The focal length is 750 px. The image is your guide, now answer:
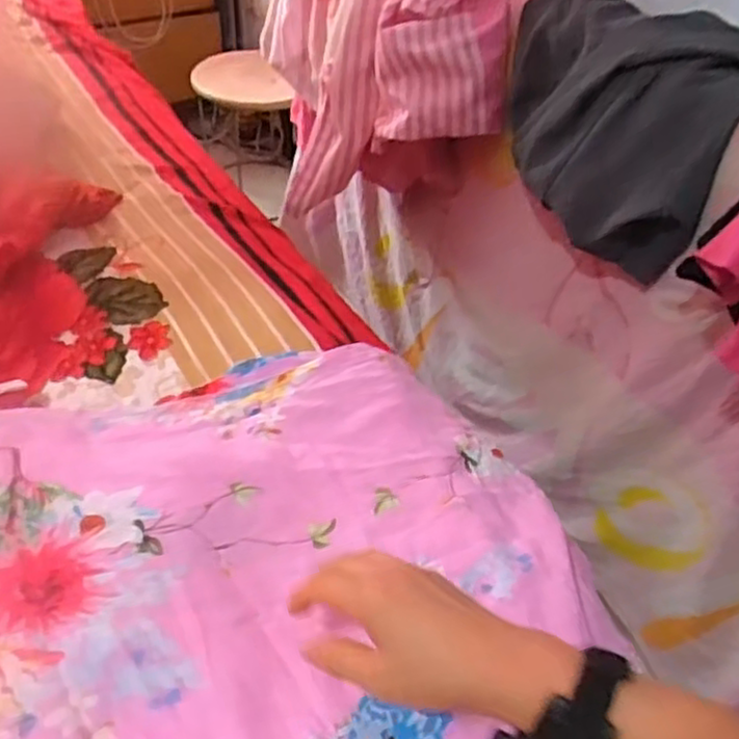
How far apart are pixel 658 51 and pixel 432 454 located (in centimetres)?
42.0

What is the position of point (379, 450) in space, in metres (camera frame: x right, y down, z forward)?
(0.008, 0.065, 0.594)

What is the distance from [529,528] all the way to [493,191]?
1.643ft

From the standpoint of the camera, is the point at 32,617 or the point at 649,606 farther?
the point at 649,606

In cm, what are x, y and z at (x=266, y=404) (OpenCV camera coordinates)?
(-8.5, 3.0, 61.5)

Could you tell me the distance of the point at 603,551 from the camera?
0.928 meters

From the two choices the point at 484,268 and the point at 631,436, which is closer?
the point at 631,436

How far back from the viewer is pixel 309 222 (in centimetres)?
136.9

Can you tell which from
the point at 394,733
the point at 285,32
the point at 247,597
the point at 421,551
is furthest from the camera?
the point at 285,32

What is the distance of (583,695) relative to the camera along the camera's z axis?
0.345 meters

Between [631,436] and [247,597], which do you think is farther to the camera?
[631,436]

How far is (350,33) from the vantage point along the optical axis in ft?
3.038

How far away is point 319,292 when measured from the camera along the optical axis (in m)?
0.796

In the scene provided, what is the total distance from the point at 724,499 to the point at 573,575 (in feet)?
1.123

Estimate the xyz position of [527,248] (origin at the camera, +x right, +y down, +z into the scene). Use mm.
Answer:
(193, -146, 922)

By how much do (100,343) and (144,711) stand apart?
33.1 cm

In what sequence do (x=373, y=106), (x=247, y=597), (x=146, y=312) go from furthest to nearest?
(x=373, y=106) > (x=146, y=312) > (x=247, y=597)

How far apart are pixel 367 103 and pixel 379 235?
284mm

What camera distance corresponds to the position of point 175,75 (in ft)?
5.949

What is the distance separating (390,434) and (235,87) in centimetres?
143.0

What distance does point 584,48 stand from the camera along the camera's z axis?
0.778 m

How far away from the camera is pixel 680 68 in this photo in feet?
2.219

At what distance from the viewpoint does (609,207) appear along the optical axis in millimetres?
748
